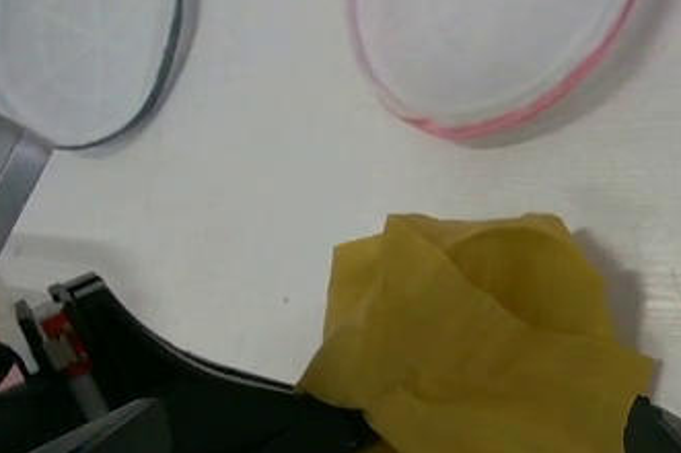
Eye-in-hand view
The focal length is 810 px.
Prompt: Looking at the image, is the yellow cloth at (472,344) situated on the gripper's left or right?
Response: Right

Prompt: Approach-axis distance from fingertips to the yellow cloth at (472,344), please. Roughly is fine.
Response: 4 in

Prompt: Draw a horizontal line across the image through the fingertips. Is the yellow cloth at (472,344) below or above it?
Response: Above

